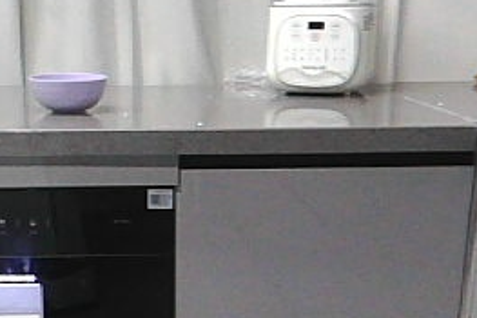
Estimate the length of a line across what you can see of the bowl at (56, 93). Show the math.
Real size ≈ 11.6 cm
Endpoints: (31, 93), (102, 93)
Size in pixels = 102 - 31 = 71 px
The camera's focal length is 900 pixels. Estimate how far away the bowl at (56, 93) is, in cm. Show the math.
Distance from the camera = focal length × real size / size in pixels = 900 × 11.6 / 71 = 147.0 cm
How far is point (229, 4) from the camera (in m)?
1.933
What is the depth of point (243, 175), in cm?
138.1
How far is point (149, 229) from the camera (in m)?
1.408
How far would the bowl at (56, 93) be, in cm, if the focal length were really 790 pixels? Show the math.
Distance from the camera = focal length × real size / size in pixels = 790 × 11.6 / 71 = 129.1 cm
